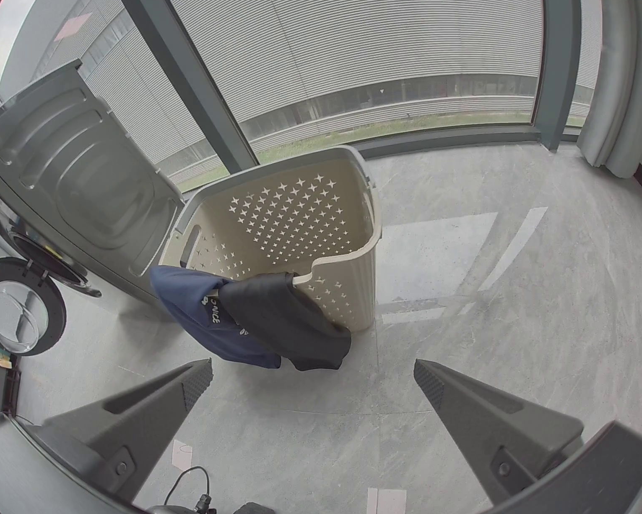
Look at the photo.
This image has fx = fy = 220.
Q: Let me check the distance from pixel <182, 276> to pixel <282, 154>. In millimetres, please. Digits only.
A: 871
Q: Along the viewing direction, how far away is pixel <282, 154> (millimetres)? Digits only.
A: 988
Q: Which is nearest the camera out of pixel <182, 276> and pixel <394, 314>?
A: pixel <182, 276>
